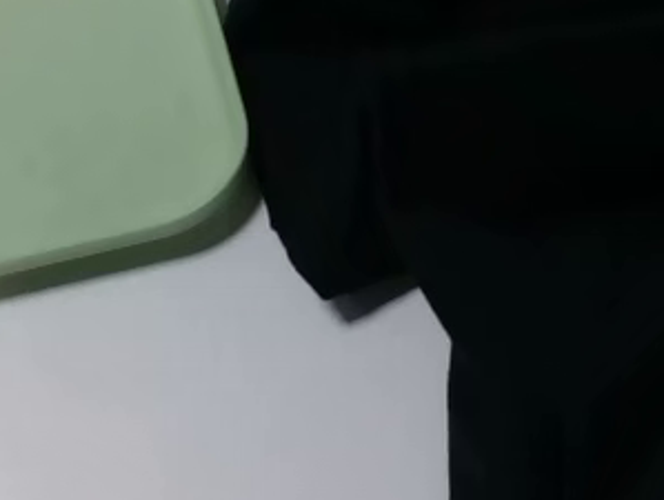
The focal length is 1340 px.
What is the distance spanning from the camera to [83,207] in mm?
416

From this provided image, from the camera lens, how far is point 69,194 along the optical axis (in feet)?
1.374

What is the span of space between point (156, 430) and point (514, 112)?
5.38 inches

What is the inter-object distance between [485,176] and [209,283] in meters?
0.088

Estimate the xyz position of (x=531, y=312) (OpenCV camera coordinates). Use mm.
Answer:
(56, 18, 381)

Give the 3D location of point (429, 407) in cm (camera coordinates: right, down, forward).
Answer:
(2.8, 4.5, 38.3)

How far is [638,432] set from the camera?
37.3cm

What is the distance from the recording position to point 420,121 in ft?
1.261

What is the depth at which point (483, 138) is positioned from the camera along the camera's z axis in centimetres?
38.8

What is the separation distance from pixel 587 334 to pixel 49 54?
0.199 m

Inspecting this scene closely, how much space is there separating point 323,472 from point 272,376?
3.3 centimetres

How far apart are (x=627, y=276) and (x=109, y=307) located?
153 mm

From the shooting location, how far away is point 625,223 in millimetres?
404

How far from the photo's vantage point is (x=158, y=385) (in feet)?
1.275

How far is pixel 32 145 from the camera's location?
1.407ft

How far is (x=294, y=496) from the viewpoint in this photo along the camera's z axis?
37.1 cm

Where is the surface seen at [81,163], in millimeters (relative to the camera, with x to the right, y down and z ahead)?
(-79, -27, 425)

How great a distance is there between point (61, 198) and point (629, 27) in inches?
7.02
